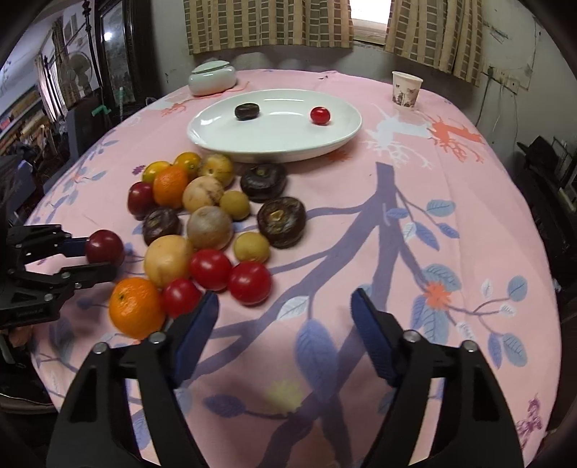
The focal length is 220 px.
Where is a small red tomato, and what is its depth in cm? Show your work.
Pixel: (251, 280)
Opposite edges: (234, 267), (266, 298)
Size in pixels = sqrt((266 - 234)^2 + (298 - 267)^2) = 45 px
Real size ≈ 3.0 cm
Depth = focal length * real size / size in pixels = 220 * 3.0 / 45 = 14.7 cm
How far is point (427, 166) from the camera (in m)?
0.247
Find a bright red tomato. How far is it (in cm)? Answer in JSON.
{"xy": [181, 296], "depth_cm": 13.2}
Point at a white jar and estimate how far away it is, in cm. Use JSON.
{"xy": [215, 77], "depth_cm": 45.3}
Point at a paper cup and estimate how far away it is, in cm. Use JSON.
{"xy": [405, 85], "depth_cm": 33.9}
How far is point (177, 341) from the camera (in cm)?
6.9
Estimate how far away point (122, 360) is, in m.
0.058
